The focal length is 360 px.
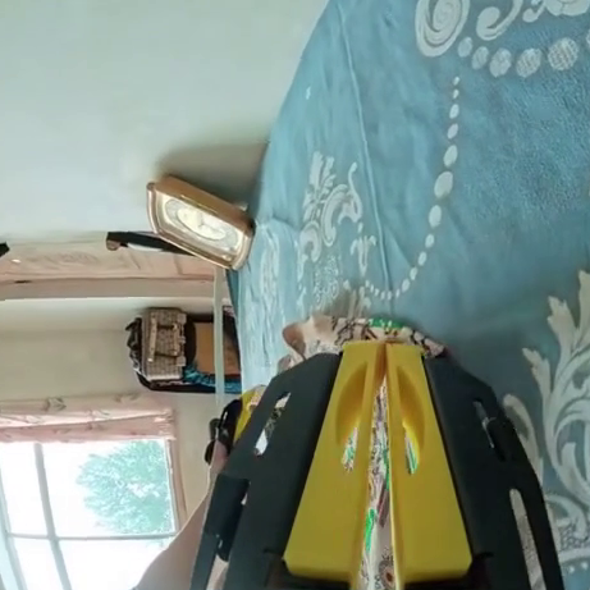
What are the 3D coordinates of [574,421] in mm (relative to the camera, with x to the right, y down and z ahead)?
(134, 58, 129)

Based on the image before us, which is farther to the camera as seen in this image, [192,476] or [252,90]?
[192,476]

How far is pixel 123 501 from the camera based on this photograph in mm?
3628

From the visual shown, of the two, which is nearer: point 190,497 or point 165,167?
point 165,167

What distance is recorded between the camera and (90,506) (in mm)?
3559

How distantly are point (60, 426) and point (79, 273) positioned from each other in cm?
207.9

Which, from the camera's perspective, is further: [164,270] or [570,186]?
[164,270]

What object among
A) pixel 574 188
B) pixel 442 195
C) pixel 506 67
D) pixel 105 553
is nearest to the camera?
pixel 574 188

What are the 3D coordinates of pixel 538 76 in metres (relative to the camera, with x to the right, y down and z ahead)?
(0.135, -0.141, 0.163)

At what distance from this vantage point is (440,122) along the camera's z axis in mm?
263

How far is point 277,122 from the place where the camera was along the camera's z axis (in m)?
0.962

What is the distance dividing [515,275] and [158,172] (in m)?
1.276

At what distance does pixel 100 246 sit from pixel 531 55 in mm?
2274

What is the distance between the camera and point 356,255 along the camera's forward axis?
425 mm

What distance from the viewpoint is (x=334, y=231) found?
1.665 feet

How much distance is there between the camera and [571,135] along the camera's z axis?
14.2 centimetres

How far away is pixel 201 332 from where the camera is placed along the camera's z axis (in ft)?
10.664

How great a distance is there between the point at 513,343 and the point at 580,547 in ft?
0.395

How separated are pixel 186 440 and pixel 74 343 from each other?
1640mm

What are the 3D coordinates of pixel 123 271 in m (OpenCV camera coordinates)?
(-1.266, -0.198, 2.547)

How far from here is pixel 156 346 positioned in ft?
9.799

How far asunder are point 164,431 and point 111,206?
9.550ft

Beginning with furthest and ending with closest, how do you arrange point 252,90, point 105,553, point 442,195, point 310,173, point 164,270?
point 105,553, point 164,270, point 252,90, point 310,173, point 442,195
